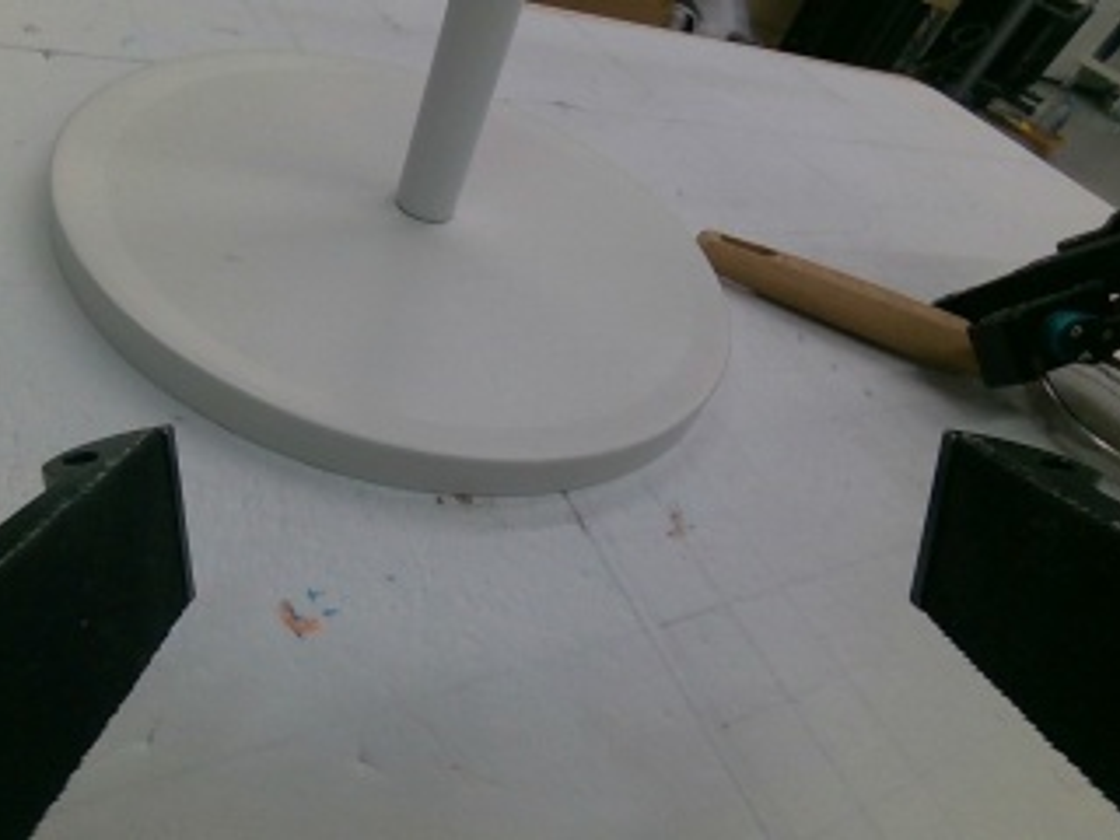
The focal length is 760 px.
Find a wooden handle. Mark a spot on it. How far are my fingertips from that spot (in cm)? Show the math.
Where the fingertips would meet: pixel (545, 463), depth ≈ 11.2 cm
Wooden handle: pixel (915, 330), depth ≈ 28.8 cm
Forward = object depth − fingertip depth = 28.8 − 11.2 = 17.6 cm
Right of the fingertips ≈ 15.8 cm
Down from the fingertips ≈ -4.0 cm
Total distance = √(forward² + right² + down²) = √(17.6² + 15.8² + (-4.0)²) = 24.0 cm
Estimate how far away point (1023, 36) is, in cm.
272.4
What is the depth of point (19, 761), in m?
0.060
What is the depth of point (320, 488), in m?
0.168
